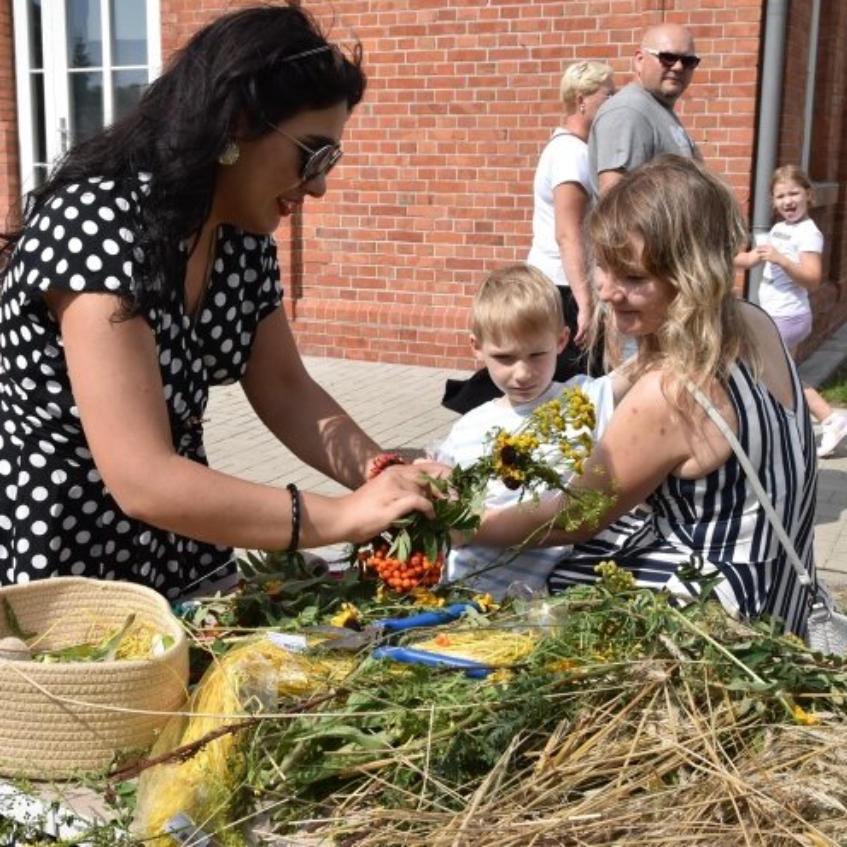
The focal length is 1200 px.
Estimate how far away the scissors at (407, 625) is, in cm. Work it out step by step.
Edge pixels: (320, 643), (477, 607)
Physical span across the view ≈ 24.0 cm
Span in pixels = √((477 − 320)² + (643 − 607)²) = 161 px
Distance = focal length × physical span / span in pixels = 1200 × 24.0 / 161 = 178.9 cm
